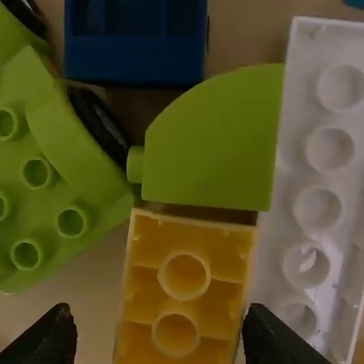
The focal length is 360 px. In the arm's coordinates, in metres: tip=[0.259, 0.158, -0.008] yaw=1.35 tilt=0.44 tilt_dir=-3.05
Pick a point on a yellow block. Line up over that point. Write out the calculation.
Yellow block: at (185, 305)
Where the gripper would land: (157, 324)
Offset right in the picture: about 0.008 m
Offset up in the picture: about 0.010 m
Picture right, in the arm's axes = (cos(yaw), sin(yaw)) = (cos(1.35), sin(1.35)) = (0.219, 0.976)
Picture up, in the arm's axes = (-sin(yaw), cos(yaw)) = (-0.976, 0.219)
Move = offset right * picture right + offset up * picture up = 0.008 * (0.219, 0.976) + 0.010 * (-0.976, 0.219) = (-0.008, 0.010) m
New position = tip + move = (0.259, 0.158) + (-0.008, 0.010) = (0.251, 0.168) m
Distance to move = sqrt((-0.008)^2 + 0.010^2) = 0.013 m
Lined up before the move (within 0.02 m)? 0.013 < 0.02, so yes
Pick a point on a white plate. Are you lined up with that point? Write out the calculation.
White plate: at (334, 190)
Where the gripper would land: (157, 324)
Offset right in the picture: about 0.047 m
Offset up in the picture: about 0.034 m
Picture right, in the arm's axes = (cos(yaw), sin(yaw)) = (cos(1.35), sin(1.35)) = (0.219, 0.976)
Picture up, in the arm's axes = (-sin(yaw), cos(yaw)) = (-0.976, 0.219)
Move = offset right * picture right + offset up * picture up = 0.047 * (0.219, 0.976) + 0.034 * (-0.976, 0.219) = (-0.023, 0.053) m
New position = tip + move = (0.259, 0.158) + (-0.023, 0.053) = (0.236, 0.211) m
Distance to move = sqrt((-0.023)^2 + 0.053^2) = 0.058 m
Lined up (within 0.02 m)? 0.058 >= 0.02, so no
